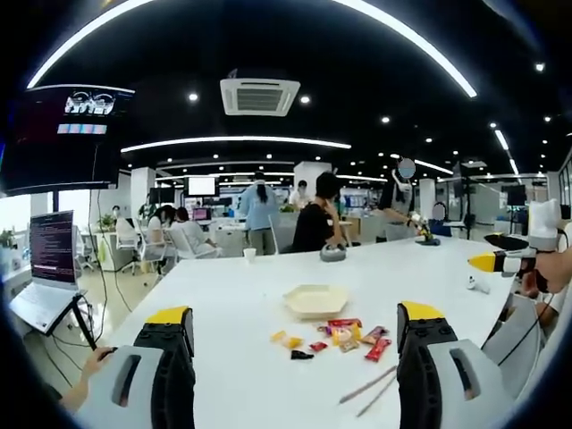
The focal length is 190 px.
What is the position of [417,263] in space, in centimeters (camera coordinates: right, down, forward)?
(72.0, 24.5, 88.9)

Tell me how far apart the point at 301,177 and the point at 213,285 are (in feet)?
16.517

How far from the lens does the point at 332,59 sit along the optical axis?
1.618 m

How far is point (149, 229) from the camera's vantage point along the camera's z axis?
2.012 metres

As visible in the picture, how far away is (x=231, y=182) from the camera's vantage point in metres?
5.173

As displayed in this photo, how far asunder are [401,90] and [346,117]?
132.3 cm

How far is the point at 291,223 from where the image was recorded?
69.60 inches

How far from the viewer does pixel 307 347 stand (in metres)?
0.372

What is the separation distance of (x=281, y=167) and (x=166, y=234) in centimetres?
415.7

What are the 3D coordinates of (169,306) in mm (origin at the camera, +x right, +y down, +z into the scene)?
(-428, 300, 511)

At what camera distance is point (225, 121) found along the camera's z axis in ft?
10.447

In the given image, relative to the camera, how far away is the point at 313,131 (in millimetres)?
3938

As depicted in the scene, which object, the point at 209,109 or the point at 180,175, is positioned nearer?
the point at 209,109

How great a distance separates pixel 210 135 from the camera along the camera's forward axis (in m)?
3.762

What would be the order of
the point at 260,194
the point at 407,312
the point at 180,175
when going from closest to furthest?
the point at 407,312 → the point at 260,194 → the point at 180,175

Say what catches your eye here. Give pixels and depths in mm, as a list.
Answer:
- snacks (344, 335): 382 mm
- white table (232, 304): 582 mm
- dish (315, 299): 613 mm

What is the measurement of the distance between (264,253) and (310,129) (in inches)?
111.63

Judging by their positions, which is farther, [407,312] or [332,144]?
[332,144]
